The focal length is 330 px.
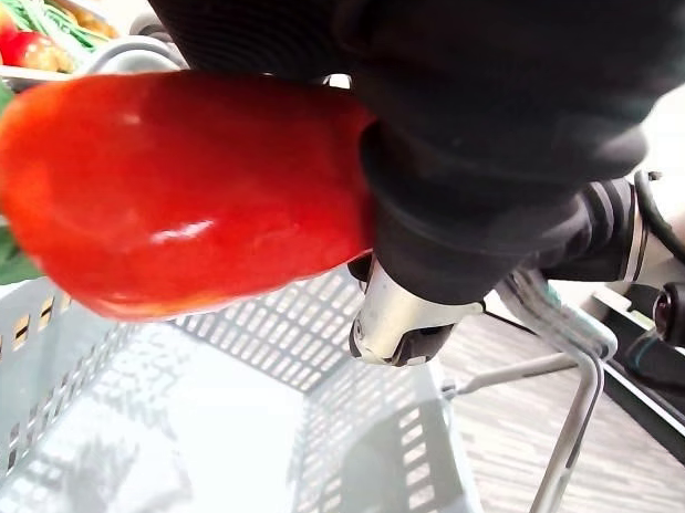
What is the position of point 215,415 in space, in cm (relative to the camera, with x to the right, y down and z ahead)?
(-12.9, 16.2, 34.0)

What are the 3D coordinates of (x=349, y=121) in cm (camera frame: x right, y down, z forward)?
(0.2, -3.6, 8.9)

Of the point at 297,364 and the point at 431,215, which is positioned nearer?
the point at 431,215

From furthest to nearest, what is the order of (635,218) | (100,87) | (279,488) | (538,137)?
(279,488)
(635,218)
(100,87)
(538,137)

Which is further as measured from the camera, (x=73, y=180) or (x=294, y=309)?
(x=294, y=309)

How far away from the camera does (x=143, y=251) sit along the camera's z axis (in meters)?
0.073

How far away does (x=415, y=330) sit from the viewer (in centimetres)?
10.0

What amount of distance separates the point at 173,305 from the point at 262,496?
31.5 centimetres

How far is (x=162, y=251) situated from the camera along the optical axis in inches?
2.92

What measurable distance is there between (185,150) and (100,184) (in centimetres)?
1.8

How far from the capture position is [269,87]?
85 millimetres

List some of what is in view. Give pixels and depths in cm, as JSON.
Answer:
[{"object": "red pepper", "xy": [174, 188], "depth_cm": 7.3}]

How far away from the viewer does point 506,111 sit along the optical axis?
0.175 ft

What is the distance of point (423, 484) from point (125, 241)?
0.248 m

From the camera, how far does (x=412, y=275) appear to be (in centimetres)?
8.2

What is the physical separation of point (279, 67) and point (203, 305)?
0.063m

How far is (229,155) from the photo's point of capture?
0.250ft

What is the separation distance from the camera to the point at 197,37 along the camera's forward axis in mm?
77
